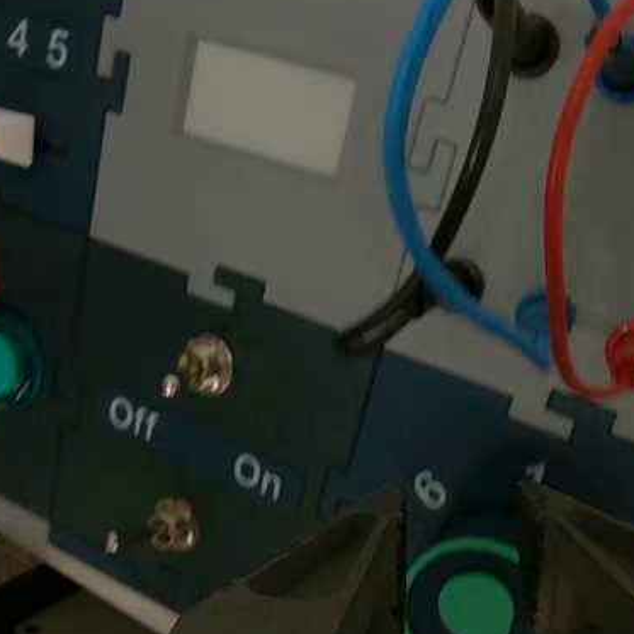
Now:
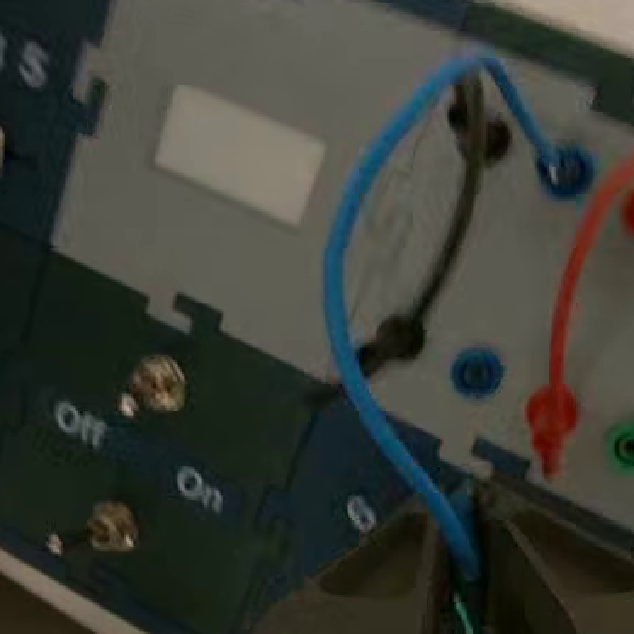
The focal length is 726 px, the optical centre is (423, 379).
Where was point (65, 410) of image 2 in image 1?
[119, 405]
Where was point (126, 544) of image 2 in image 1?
[187, 542]
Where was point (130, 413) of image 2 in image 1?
[176, 400]
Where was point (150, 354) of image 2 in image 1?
[196, 335]
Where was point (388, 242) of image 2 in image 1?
[433, 180]
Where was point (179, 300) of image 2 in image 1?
[219, 273]
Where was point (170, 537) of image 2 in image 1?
[232, 531]
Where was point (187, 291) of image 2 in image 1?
[227, 263]
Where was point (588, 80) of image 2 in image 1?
out of view
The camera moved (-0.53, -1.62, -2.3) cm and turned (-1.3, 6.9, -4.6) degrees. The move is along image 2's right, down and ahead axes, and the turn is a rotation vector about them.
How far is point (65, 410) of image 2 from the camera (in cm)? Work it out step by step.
In image 1: (119, 405)
Lens distortion: small
With the camera's turn undone = (119, 405) rotated by (1.3, -6.9, 4.6) degrees = (10, 360)
Parallax in x = 10 - 65 = -55 px
Pixels from centre = 10 - 423 = -413 px
Depth = (focal length * move right - pixels from centre * move ahead) / parallax = (726 * (-0.53) - (-413) * (-2.3)) / (-55) = (-384.78 - 949.9) / (-55) = -1334.68 / (-55) = 24.3 cm
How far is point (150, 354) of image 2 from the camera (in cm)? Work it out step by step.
In image 1: (196, 335)
Lens distortion: small
With the camera's turn undone = (196, 335) rotated by (1.3, -6.9, 4.6) degrees = (101, 293)
Parallax in y = 293 - 354 = -61 px
Pixels from centre = 293 - 379 = -86 px
Depth = (focal length * move down - pixels from centre * move ahead) / parallax = (726 * (-1.62) - (-86) * (-2.3)) / (-61) = (-1176.12 - 197.8) / (-61) = -1373.92 / (-61) = 22.5 cm
